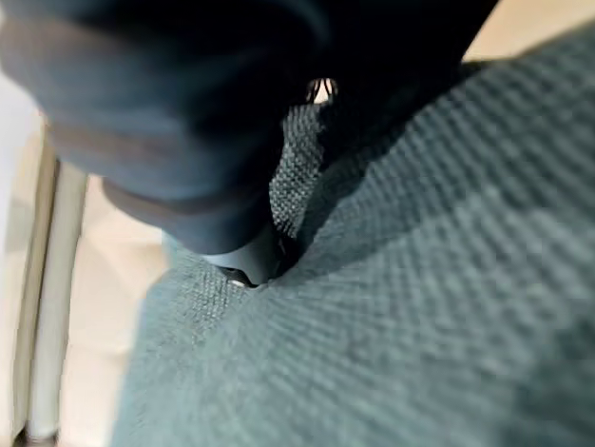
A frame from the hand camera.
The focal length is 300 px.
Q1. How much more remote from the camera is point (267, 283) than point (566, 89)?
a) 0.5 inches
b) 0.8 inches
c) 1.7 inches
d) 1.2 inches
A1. c

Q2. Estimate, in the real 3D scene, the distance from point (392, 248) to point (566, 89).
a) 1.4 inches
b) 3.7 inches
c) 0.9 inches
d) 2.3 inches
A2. a

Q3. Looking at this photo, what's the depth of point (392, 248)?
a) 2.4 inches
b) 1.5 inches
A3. a

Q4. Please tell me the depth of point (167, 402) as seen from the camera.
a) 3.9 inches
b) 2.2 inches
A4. a

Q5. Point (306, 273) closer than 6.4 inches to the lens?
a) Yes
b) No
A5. a

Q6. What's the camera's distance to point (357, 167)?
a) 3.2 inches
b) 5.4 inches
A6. a

